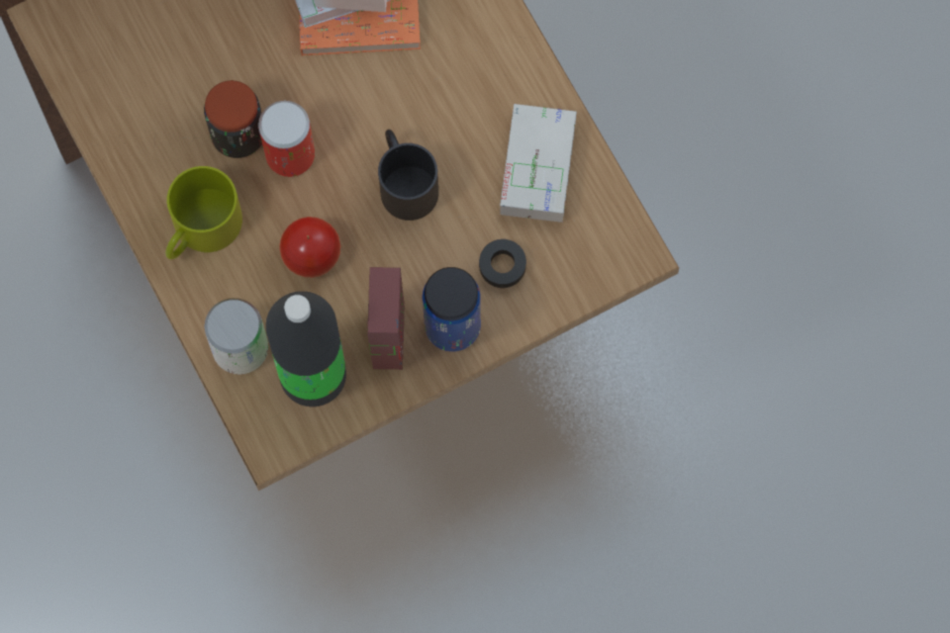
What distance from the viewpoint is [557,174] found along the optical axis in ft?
12.058

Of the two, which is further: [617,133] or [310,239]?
[617,133]

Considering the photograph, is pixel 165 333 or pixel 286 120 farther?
pixel 165 333

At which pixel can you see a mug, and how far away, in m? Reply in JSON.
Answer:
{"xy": [203, 211], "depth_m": 3.701}

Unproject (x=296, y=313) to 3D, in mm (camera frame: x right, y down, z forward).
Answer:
(-215, -4, 3340)

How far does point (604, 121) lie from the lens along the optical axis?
173.10 inches

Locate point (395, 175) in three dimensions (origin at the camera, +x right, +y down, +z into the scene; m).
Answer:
(-0.107, -0.189, 3.713)

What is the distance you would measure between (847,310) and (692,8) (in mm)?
555

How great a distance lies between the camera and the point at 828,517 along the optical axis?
13.826 ft

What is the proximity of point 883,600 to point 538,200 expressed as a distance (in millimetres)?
939

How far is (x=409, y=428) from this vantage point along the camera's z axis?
425.7cm

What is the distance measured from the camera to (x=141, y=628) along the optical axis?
417.2 cm

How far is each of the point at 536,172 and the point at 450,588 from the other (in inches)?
31.42

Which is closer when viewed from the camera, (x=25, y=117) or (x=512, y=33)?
(x=512, y=33)

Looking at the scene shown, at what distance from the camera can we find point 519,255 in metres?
3.665

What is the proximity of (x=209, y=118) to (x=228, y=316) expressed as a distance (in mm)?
271

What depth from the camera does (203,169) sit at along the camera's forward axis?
3636 millimetres

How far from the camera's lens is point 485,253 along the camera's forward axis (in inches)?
144.33
